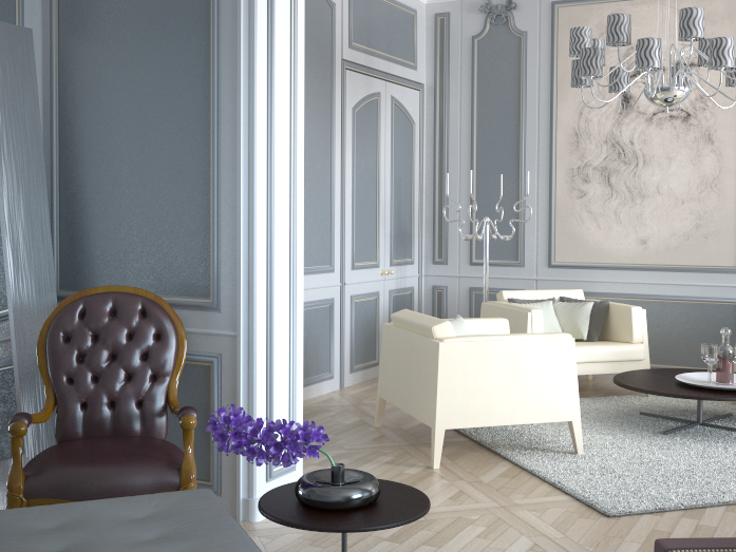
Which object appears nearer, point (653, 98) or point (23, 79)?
point (23, 79)

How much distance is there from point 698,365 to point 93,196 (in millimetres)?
4146

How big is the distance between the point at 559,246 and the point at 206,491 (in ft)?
14.7

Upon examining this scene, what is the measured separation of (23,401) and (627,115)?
14.3 ft

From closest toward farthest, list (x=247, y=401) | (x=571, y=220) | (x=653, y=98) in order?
(x=247, y=401) → (x=653, y=98) → (x=571, y=220)

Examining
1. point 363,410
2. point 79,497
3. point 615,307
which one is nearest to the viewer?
point 79,497

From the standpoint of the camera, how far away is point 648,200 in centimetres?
617

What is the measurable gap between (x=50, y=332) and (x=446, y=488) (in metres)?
1.63

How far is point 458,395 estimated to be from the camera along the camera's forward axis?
4.08 meters

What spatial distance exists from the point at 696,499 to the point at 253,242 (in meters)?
1.94

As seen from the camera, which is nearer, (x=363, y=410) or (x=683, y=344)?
(x=363, y=410)

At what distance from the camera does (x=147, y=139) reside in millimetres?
3469

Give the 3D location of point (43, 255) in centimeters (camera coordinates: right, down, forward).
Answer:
(-122, -8, 354)

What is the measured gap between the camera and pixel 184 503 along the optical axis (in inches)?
91.5

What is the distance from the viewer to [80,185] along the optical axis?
3633 mm

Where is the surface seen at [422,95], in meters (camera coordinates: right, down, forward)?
(0.40, -1.33, 6.84)

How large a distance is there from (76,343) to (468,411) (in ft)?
5.63

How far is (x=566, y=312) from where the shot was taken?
5.86 metres

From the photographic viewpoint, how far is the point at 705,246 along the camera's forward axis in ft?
19.7

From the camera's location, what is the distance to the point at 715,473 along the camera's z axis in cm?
395

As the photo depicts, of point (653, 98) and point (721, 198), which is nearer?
point (653, 98)

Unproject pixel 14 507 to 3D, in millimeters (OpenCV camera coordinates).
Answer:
(-1039, 679, 2785)

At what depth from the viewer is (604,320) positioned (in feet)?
19.3
